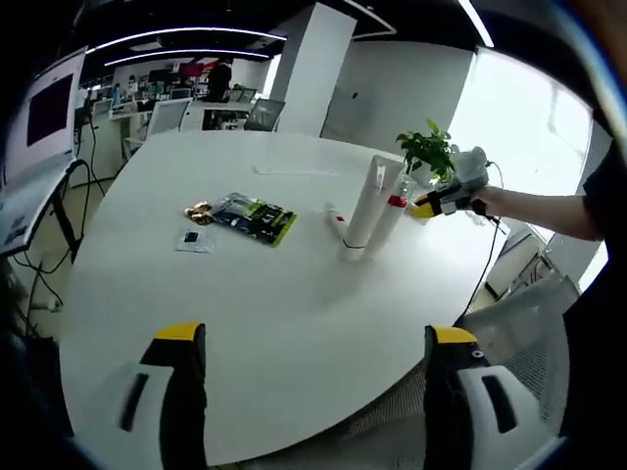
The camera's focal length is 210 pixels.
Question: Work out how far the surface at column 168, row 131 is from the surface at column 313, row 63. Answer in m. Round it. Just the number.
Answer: 2.1

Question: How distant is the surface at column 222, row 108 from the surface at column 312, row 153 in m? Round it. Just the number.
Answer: 1.8

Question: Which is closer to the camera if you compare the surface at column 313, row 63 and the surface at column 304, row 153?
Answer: surface at column 304, row 153

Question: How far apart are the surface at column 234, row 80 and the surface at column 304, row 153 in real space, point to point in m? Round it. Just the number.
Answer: 5.4

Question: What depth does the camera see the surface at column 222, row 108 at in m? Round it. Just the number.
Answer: 1.8

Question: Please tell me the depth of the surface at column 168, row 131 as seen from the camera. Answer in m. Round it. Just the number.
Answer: 1.3

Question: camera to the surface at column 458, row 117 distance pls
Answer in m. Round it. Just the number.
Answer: 1.8

